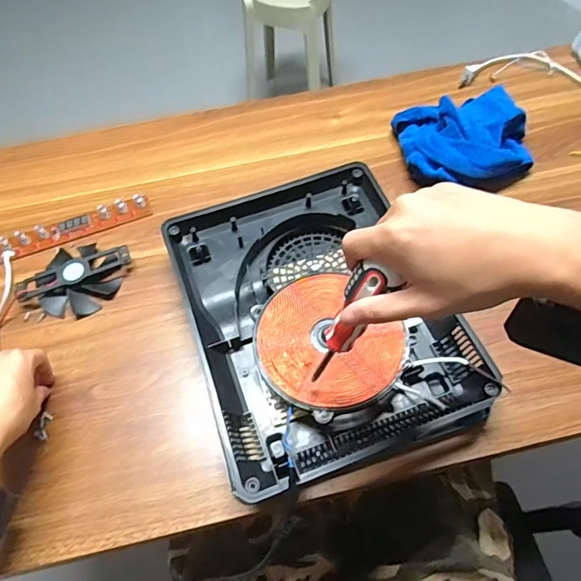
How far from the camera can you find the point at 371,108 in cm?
76.9

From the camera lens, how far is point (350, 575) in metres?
0.64

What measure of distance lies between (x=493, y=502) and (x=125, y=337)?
55.4 centimetres

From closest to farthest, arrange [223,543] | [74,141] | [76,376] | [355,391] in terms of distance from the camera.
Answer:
[355,391], [76,376], [223,543], [74,141]

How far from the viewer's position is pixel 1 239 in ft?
2.11

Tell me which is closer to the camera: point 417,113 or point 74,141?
point 417,113

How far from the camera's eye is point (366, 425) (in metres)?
0.50

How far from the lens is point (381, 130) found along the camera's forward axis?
0.74m

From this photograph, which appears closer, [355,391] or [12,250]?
[355,391]

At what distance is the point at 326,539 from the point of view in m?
0.66

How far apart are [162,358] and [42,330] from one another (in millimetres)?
156

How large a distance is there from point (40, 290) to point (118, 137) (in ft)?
0.92

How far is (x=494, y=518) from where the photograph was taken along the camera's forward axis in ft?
2.12

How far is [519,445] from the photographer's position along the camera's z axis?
1.638 ft

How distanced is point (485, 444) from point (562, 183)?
399mm

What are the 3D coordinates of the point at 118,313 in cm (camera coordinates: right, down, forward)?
(-21.3, 2.9, 59.8)

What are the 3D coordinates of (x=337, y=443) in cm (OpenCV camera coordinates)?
(4.8, 15.5, 49.1)

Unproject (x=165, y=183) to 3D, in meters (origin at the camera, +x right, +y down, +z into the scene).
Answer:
(-0.180, -0.154, 0.700)

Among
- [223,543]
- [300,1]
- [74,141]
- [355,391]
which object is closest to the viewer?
[355,391]

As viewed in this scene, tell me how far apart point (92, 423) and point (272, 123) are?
0.49m

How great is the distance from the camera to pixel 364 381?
48.0cm

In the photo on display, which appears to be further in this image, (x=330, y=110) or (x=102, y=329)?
(x=330, y=110)
